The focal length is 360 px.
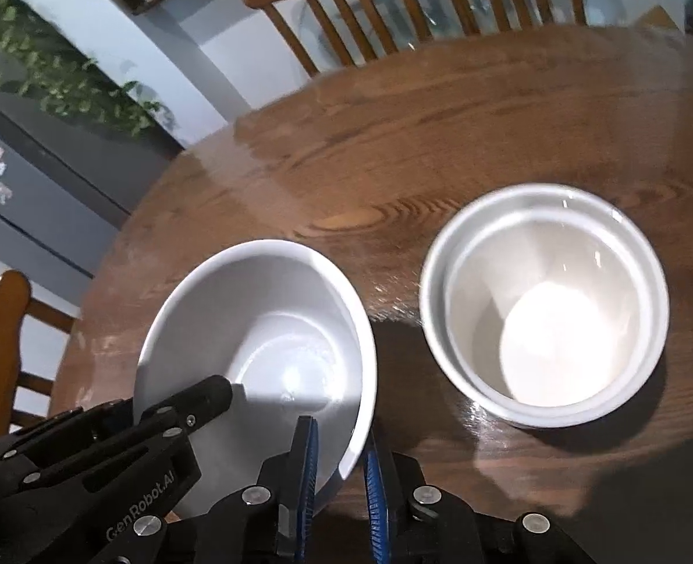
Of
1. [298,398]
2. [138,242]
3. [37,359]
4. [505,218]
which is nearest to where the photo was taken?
[505,218]

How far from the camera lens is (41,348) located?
126.6cm

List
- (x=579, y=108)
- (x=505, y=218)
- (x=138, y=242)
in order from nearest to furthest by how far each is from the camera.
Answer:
(x=505, y=218) < (x=579, y=108) < (x=138, y=242)

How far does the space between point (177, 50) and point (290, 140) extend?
100.3 cm

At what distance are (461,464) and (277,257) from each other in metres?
0.116

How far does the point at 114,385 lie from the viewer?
27.8cm

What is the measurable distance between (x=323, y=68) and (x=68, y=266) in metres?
1.207

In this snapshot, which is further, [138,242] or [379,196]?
[138,242]

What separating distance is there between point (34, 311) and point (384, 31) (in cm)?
101.7

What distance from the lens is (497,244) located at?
0.126 meters

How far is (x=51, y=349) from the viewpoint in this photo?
131.1 cm

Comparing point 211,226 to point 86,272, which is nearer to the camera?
point 211,226

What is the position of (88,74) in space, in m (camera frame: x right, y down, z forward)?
(-0.821, -0.726, 0.806)

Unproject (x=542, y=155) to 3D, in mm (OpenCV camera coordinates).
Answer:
(126, -86, 198)

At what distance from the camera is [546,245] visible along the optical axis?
0.396 ft

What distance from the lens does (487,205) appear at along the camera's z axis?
0.400ft

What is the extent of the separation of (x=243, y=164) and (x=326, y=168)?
12.2 cm

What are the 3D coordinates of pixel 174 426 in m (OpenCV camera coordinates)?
(-0.062, 0.050, 0.111)

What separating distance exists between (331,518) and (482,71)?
1.174ft

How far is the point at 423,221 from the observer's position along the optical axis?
0.212 metres

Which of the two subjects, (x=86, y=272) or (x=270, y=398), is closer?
(x=270, y=398)

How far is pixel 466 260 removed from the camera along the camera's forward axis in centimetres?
12.6

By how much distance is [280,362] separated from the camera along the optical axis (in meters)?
0.161
